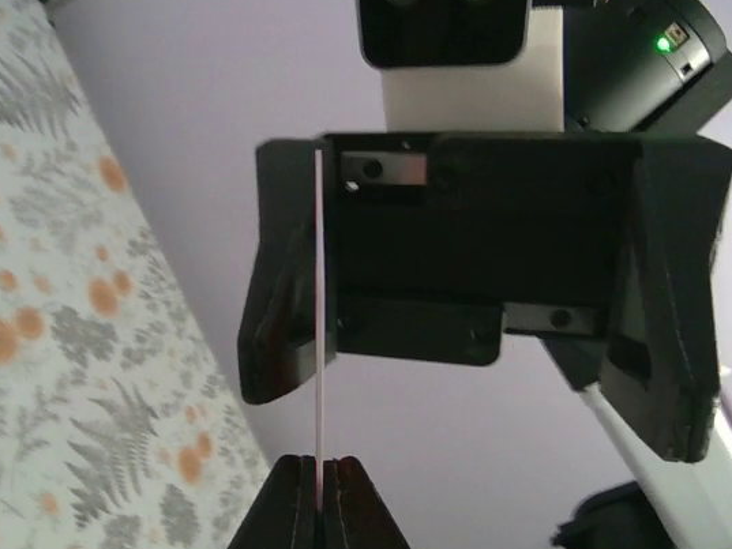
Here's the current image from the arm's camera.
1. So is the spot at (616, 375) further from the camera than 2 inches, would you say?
yes
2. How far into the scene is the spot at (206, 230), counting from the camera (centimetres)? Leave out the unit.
74.6
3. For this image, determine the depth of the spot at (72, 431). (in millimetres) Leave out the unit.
470
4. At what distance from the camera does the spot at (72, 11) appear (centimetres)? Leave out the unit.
71.0
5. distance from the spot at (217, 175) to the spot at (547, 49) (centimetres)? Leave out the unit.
62.7
